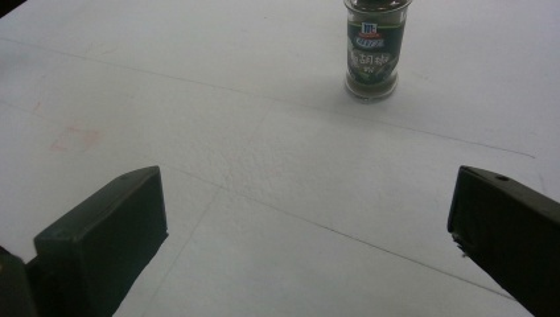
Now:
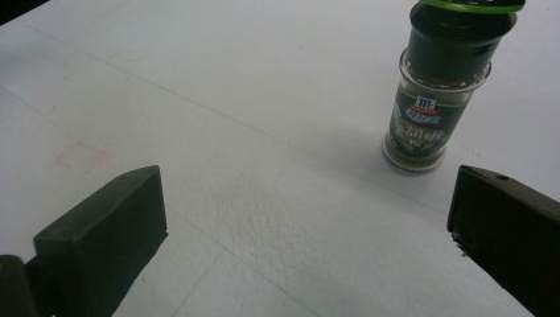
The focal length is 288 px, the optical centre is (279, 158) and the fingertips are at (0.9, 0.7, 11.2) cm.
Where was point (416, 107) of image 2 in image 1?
[362, 34]
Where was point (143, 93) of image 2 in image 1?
[124, 77]
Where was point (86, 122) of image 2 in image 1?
[73, 110]
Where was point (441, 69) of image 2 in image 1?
out of view
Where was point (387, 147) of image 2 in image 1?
[349, 82]
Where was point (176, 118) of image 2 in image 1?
[159, 92]
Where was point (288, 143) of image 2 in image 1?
[264, 95]
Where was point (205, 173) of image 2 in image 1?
[193, 132]
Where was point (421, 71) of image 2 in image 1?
[362, 1]
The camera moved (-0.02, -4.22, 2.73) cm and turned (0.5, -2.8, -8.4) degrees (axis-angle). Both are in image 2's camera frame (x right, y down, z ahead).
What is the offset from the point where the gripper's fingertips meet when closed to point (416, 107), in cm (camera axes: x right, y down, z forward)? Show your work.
Same point in image 1: (362, 34)
Lens distortion: small
Without the rotation = (362, 34) rotated by (-0.5, 2.8, 8.4) degrees = (395, 50)
Parallax in y = 50 - 107 = -57 px
Pixels from centre = 50 - 158 = -108 px
Depth = (focal length × move down - pixels from centre × move ahead) / parallax = (288 × (-4.22) - (-108) × 2.73) / (-57) = (-1215.36 - (-294.84)) / (-57) = -920.52 / (-57) = 16.1 cm
Right of the camera = (x - centre x) × depth / focal length = (416 - 279) × 16.1 / 288 = 7.7 cm
Down from the camera = (y - centre y) × depth / focal length = (107 - 158) × 16.1 / 288 = -2.9 cm
From the fingertips = (right, down, depth) - fingertips = (7.7, -2.9, 16.1) - (0.9, 0.7, 11.2) = (6.8, -3.6, 4.9) cm
Would the fingertips close on that exact spot? no
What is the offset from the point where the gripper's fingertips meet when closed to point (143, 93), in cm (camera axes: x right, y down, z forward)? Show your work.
Same point in image 1: (124, 77)
Lens distortion: small
Without the rotation = (124, 77) rotated by (-0.5, 2.8, 8.4) degrees = (155, 61)
Parallax in y = 61 - 93 = -32 px
Pixels from centre = 61 - 158 = -97 px
Depth = (focal length × move down - pixels from centre × move ahead) / parallax = (288 × (-4.22) - (-97) × 2.73) / (-32) = (-1215.36 - (-264.81)) / (-32) = -950.55 / (-32) = 29.7 cm
Right of the camera = (x - centre x) × depth / focal length = (143 - 279) × 29.7 / 288 = -14.0 cm
Down from the camera = (y - centre y) × depth / focal length = (93 - 158) × 29.7 / 288 = -6.7 cm
From the fingertips = (right, down, depth) - fingertips = (-14.0, -6.7, 29.7) - (0.9, 0.7, 11.2) = (-14.9, -7.4, 18.5) cm
Would the fingertips close on that exact spot? no
